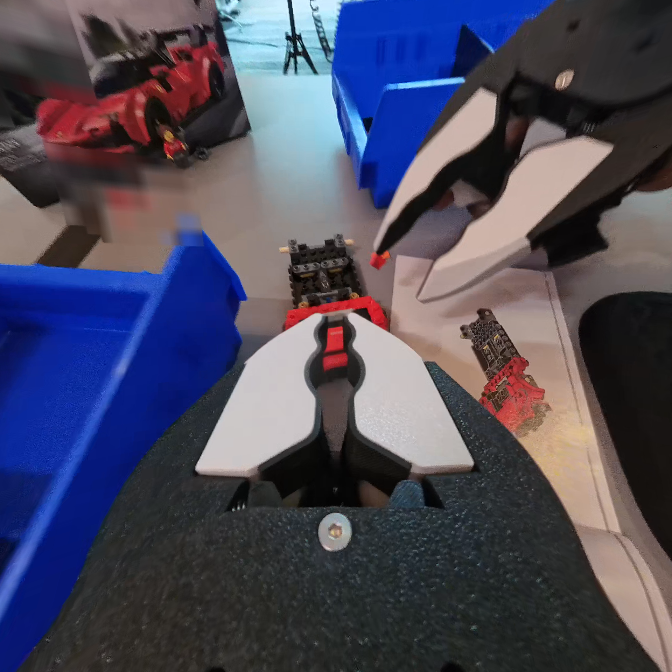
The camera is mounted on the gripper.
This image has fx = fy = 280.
Which of the spot at pixel (569,436) and the spot at pixel (404,295) is the camera farther from? Answer in a sentence.
The spot at pixel (404,295) lies farther out.
ok so the spot at pixel (183,360) and the spot at pixel (382,276), which one is further away from the camera in this shot
Tell me briefly.
the spot at pixel (382,276)
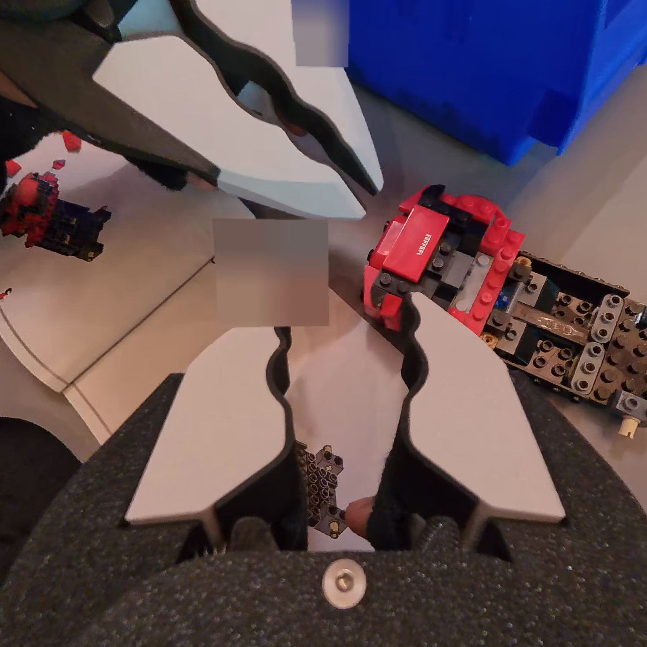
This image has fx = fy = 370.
Which of the spot at pixel (628,129) and the spot at pixel (553,317) is the camera farther from? Answer in a sentence.
The spot at pixel (628,129) lies farther out.
ok so the spot at pixel (108,180) and the spot at pixel (355,546), which one is further away from the camera in this shot
Tell me briefly.
the spot at pixel (108,180)
